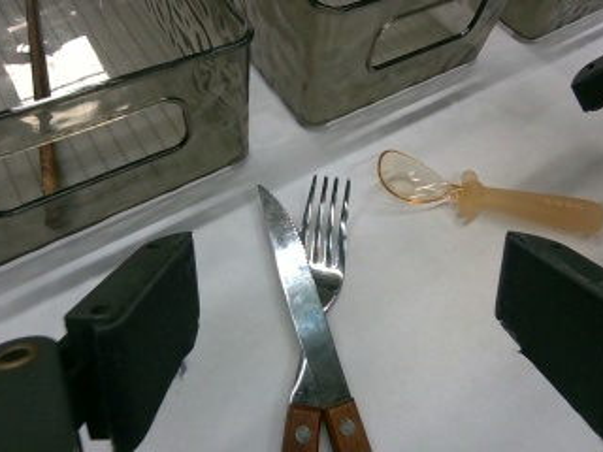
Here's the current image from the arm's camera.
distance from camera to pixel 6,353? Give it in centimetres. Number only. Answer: 6.4
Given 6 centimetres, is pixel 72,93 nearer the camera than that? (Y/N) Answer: N
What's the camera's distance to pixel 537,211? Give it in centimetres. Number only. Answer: 21.1
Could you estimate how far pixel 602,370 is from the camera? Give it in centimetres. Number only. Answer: 6.7
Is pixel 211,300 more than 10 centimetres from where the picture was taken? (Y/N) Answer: Y
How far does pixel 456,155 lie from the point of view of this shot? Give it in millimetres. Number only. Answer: 240
